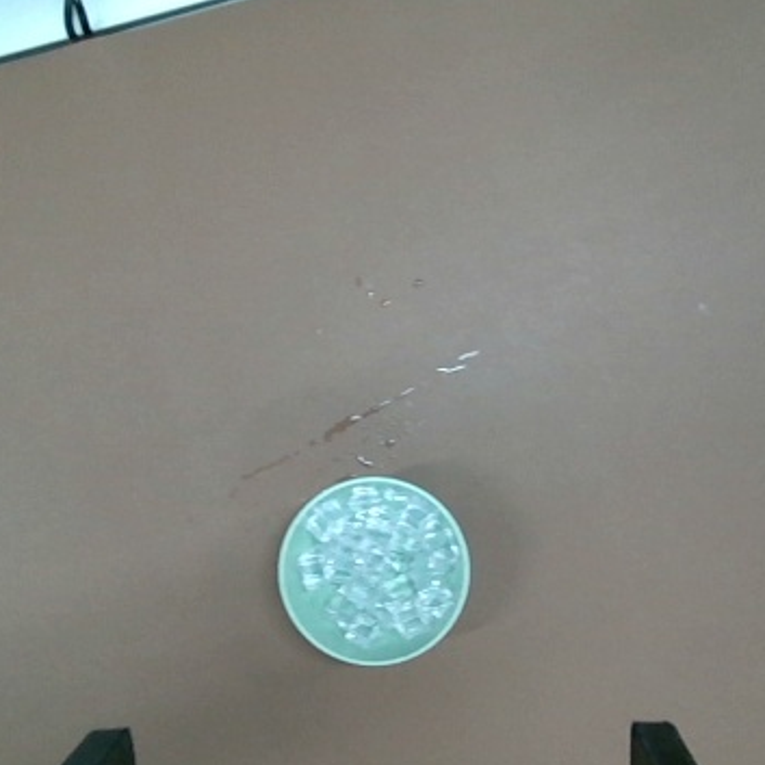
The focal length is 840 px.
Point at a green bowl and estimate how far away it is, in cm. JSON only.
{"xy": [308, 605], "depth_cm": 60.3}
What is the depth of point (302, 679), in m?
0.643
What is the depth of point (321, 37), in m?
0.632
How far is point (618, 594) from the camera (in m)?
0.648
